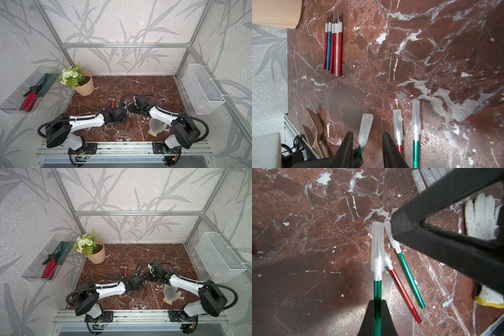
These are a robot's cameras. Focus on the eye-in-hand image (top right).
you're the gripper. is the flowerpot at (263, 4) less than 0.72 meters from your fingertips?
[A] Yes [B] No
[A] Yes
